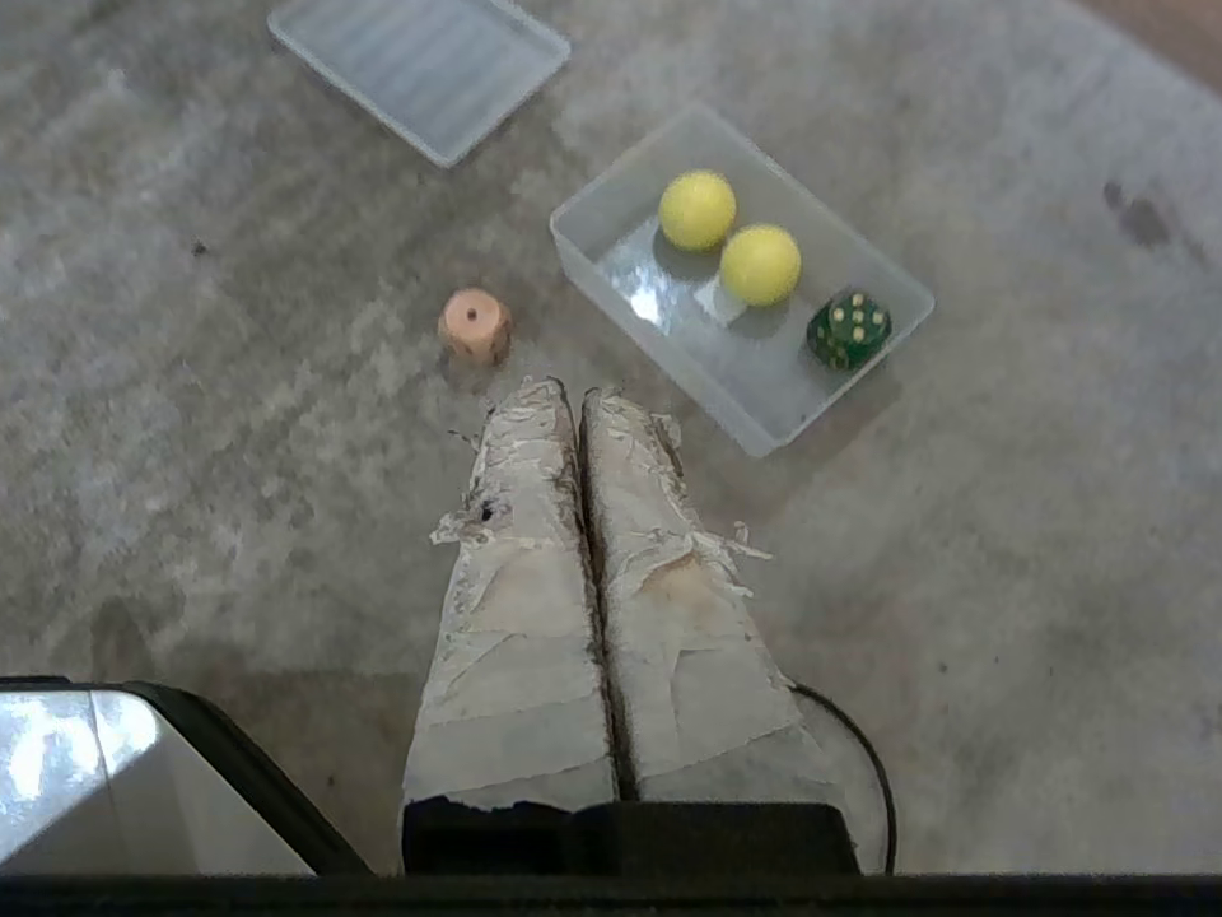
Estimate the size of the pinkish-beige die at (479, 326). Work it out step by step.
Actual size: about 6.3 cm
Endpoints: (443, 308), (509, 341)
Size in the image = sqrt((509 - 443)^2 + (341 - 308)^2) = 74 px
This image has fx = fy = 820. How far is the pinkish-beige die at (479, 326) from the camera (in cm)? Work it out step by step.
Distance from the camera = focal length * actual size / size in the image = 820 * 6.3 / 74 = 69.8 cm
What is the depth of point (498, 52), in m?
0.83
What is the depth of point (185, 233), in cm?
79.6
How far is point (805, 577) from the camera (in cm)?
66.1
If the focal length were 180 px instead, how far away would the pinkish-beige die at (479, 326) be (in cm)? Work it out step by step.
Distance from the camera = focal length * actual size / size in the image = 180 * 6.3 / 74 = 15.3 cm
